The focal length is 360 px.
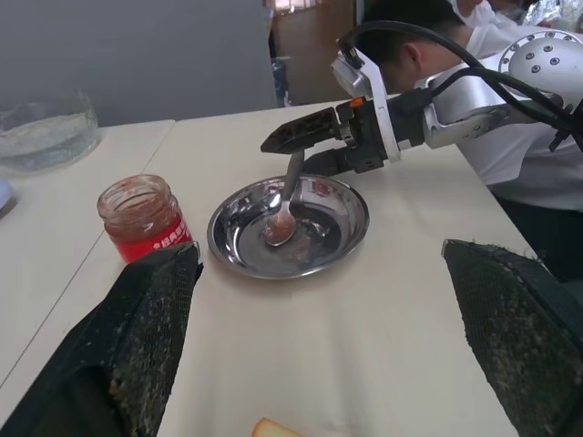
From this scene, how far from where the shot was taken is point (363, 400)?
20.5cm

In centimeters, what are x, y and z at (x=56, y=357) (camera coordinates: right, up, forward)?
(-3.8, -2.2, 5.7)

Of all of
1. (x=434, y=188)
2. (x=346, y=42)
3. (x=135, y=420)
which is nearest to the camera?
(x=135, y=420)

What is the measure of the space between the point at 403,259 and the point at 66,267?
30.3 cm

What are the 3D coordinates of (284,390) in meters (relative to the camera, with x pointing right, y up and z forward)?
(-0.004, -0.101, 0.215)

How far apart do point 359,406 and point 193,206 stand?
26.0 centimetres

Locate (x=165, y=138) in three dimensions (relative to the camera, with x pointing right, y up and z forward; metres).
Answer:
(-0.192, 0.126, 0.545)

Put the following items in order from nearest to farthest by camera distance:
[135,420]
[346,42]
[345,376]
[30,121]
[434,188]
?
[135,420] → [345,376] → [346,42] → [434,188] → [30,121]

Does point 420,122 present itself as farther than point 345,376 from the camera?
Yes

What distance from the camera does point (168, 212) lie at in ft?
0.875

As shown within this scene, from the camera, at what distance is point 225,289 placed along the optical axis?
285 millimetres

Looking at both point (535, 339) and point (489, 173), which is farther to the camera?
point (489, 173)

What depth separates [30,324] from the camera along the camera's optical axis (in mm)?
284

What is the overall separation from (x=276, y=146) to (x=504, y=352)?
9.96 inches

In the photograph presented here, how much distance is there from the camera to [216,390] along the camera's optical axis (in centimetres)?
22.0

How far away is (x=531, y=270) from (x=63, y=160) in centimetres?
58.6

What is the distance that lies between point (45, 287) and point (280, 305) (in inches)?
8.47

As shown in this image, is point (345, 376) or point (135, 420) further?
point (345, 376)

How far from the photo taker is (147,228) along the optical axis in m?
0.254

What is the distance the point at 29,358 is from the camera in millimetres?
258

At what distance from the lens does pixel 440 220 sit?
31.8 centimetres

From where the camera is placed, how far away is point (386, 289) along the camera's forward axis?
0.871 feet

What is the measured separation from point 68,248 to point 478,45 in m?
0.659
